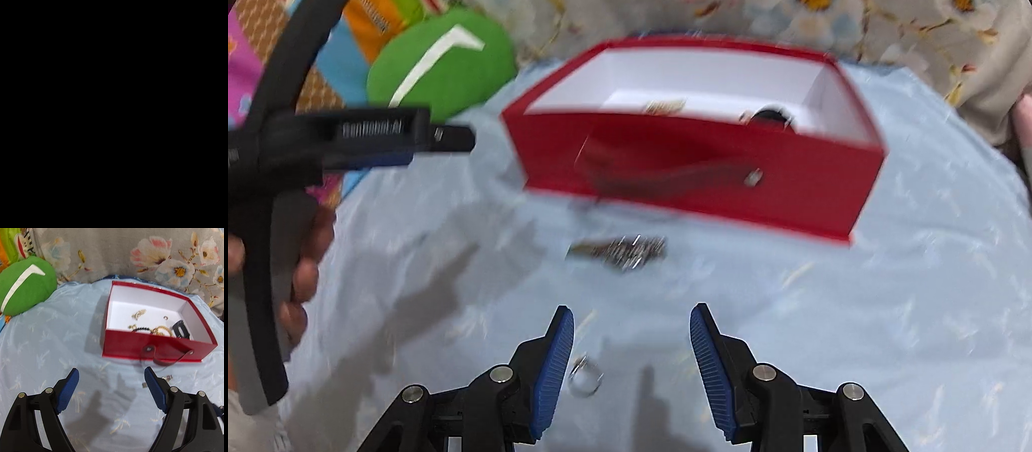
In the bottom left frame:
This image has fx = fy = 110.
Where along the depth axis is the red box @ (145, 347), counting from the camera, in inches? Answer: About 8.5 in
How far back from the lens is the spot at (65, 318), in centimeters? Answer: About 33.0 cm
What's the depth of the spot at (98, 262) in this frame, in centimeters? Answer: About 39.5 cm
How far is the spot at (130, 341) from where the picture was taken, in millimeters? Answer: About 207 mm
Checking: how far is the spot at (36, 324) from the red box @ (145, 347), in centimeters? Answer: About 36.2 cm
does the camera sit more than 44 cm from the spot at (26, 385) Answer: No
